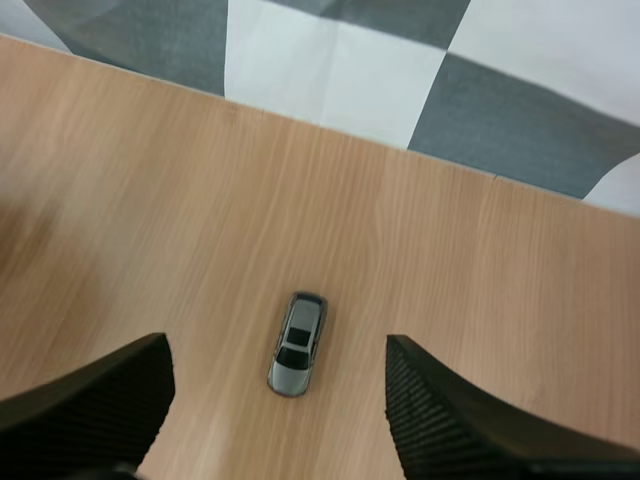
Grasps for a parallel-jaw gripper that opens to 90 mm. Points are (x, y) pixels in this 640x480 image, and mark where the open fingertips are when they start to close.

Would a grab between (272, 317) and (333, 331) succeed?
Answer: Yes

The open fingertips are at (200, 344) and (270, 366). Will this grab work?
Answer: No

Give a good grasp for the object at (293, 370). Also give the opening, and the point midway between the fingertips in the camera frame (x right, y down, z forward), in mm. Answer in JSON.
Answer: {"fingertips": [[263, 333], [332, 353]], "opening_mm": 48, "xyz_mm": [-16, 67, 259]}

